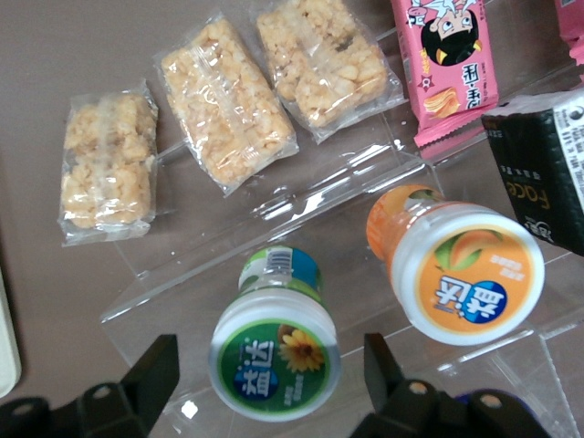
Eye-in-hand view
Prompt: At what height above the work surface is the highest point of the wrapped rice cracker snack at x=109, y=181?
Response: 0.059 metres

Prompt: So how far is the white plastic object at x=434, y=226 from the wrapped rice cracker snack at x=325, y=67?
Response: 0.145 metres

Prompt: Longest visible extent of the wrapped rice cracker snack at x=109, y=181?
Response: 0.114 metres

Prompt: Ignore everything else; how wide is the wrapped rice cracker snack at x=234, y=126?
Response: 0.069 metres

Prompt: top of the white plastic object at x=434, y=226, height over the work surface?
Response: 0.168 metres

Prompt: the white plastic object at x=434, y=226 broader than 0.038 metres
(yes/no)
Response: yes

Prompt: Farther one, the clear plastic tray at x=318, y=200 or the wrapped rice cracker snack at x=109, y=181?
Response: the clear plastic tray

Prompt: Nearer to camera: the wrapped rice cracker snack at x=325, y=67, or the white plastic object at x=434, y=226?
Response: the white plastic object

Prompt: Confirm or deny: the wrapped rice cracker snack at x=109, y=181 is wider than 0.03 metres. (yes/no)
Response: yes

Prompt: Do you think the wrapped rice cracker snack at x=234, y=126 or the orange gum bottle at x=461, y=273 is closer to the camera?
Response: the orange gum bottle

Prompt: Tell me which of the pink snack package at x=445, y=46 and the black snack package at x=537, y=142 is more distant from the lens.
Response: the pink snack package

